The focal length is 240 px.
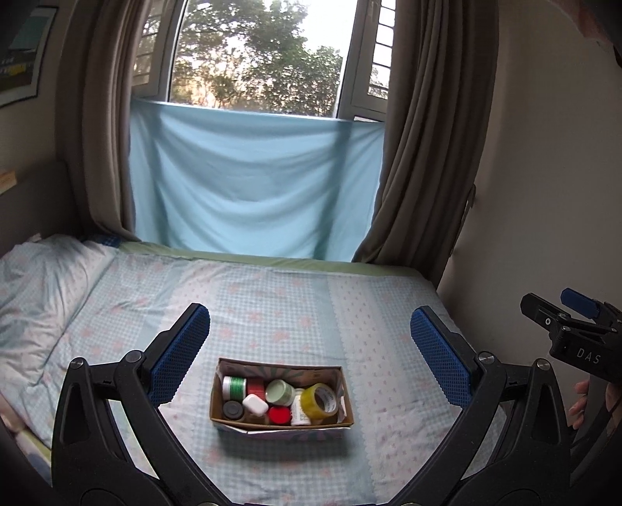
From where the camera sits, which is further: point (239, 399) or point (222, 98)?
point (222, 98)

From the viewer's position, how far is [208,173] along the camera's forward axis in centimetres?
104.8

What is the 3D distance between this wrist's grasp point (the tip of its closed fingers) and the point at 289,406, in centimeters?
52.9

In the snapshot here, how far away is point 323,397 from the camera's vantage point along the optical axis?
0.540 metres

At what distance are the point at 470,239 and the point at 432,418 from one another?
2.746 ft

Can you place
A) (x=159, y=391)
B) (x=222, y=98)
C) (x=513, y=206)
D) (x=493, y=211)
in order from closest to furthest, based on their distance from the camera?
(x=159, y=391), (x=513, y=206), (x=493, y=211), (x=222, y=98)

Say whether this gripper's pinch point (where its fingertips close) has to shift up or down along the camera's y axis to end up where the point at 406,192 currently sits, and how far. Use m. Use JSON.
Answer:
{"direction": "up", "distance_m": 0.233}

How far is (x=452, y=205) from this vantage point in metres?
1.016

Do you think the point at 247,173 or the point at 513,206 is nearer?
the point at 513,206

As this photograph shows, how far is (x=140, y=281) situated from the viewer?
76.5cm

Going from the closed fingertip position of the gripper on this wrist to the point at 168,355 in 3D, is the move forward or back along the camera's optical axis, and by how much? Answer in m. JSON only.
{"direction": "back", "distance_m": 0.058}

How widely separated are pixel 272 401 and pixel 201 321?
0.521 m

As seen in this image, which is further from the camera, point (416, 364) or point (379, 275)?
point (379, 275)

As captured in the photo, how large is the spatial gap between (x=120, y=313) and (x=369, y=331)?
2.928 feet

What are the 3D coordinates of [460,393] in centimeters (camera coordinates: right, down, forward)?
(5.5, 5.7, 6.2)

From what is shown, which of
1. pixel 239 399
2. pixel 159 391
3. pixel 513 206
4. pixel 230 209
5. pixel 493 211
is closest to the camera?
pixel 159 391

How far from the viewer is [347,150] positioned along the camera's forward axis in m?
1.077

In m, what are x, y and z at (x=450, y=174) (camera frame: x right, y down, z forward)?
(0.659, -0.303, 0.961)

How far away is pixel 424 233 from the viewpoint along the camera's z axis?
1.119m

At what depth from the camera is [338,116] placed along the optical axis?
102.0cm

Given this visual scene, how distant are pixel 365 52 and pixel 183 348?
1.245 m

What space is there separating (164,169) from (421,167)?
47.50 inches

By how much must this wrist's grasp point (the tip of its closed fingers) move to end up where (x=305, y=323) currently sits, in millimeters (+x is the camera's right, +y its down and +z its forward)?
(-16, 252, 647)

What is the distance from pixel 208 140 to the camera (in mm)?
978

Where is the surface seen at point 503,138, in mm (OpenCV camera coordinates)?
(865, -450, 741)

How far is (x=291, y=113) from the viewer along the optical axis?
3.314ft

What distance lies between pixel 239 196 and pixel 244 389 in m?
0.871
